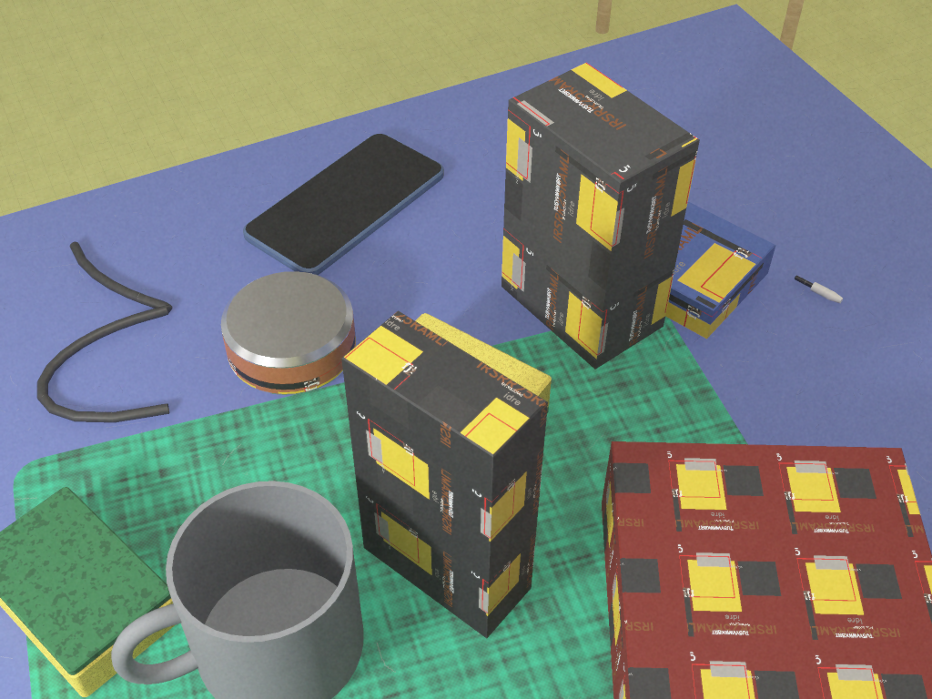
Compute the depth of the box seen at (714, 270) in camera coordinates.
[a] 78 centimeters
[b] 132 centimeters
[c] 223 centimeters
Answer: [a]
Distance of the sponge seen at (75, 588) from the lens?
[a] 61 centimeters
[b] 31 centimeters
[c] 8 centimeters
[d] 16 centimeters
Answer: [a]
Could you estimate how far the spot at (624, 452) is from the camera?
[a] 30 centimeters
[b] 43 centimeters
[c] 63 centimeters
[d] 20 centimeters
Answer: [c]
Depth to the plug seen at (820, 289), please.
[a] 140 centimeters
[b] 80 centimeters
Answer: [b]
